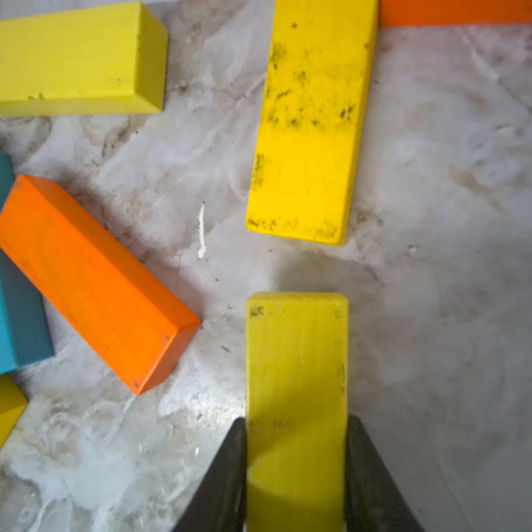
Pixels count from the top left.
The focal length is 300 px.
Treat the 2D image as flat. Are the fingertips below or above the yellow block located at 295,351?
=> Below.
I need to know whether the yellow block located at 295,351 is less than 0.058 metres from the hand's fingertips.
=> Yes.
